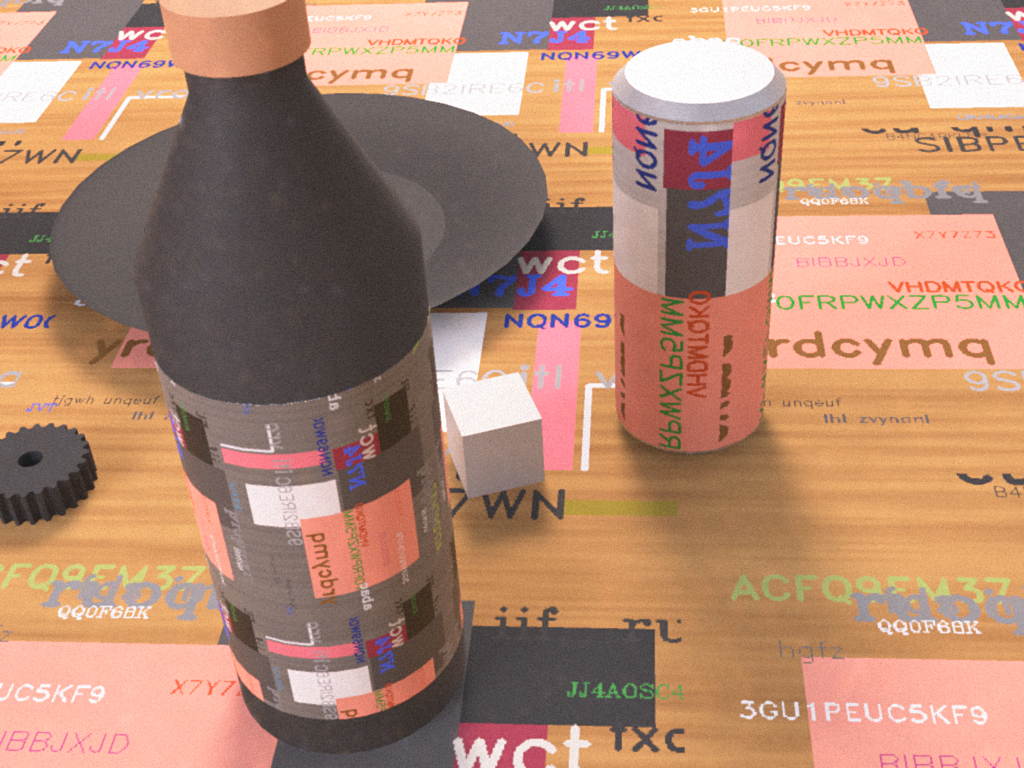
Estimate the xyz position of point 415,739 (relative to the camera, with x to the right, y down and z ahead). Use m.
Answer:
(-0.027, 0.101, 0.390)

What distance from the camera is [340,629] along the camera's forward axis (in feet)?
1.17

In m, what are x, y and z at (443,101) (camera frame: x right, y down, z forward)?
(-0.036, -0.147, 0.719)

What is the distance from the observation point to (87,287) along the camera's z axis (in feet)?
1.83

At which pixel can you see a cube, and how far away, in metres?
(494, 434), 0.457 metres

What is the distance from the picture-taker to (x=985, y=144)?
651 millimetres

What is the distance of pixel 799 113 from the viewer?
68.6 cm

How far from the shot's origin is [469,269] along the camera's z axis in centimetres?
55.8

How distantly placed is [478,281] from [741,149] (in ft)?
0.52

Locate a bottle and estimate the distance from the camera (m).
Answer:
(301, 389), 0.311 m

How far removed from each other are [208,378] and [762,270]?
20.1 centimetres

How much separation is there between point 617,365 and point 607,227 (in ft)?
0.47

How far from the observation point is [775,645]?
1.348ft

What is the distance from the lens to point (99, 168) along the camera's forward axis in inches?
25.04

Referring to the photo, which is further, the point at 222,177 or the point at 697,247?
the point at 697,247

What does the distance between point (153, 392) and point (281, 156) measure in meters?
0.26

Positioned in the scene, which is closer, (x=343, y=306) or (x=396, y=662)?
(x=343, y=306)

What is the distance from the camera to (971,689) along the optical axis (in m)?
0.39

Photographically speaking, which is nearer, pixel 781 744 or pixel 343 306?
pixel 343 306
